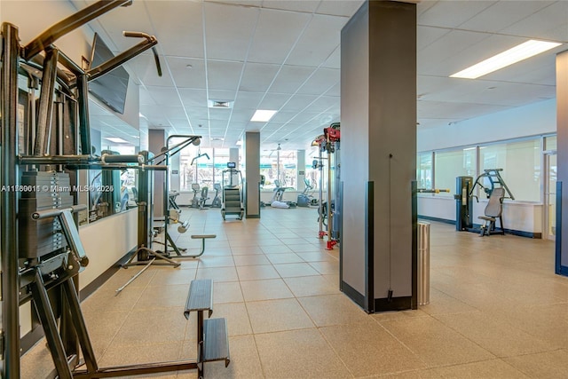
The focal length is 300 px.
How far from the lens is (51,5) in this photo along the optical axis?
2.74 metres

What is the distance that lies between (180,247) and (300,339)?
4180mm

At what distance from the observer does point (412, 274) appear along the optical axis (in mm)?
3037

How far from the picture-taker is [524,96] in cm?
629

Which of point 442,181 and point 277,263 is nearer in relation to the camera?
point 277,263

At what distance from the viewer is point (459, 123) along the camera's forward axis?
8.86m

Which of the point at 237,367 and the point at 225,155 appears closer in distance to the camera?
the point at 237,367

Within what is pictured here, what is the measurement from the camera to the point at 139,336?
2.50 meters

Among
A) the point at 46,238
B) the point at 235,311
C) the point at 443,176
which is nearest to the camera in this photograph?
the point at 46,238

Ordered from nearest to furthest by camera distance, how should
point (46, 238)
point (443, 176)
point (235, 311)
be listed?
point (46, 238), point (235, 311), point (443, 176)

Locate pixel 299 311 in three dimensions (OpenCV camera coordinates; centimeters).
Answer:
(15, 121, 299)

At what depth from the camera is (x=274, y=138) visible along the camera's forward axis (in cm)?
1230

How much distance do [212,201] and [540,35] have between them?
43.9ft

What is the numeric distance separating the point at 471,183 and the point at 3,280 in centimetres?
932

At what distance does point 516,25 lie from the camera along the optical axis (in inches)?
140

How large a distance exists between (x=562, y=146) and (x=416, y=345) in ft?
12.5

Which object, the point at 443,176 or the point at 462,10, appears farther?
the point at 443,176

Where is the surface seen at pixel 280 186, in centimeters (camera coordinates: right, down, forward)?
(-17, -14, 1612)

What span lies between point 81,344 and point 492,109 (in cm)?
897

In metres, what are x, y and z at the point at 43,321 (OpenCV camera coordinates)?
(-1.19, 0.65, 1.49)

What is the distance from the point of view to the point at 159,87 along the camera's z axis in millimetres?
5785

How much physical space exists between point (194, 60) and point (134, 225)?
2.90 metres

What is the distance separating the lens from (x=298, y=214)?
1205cm
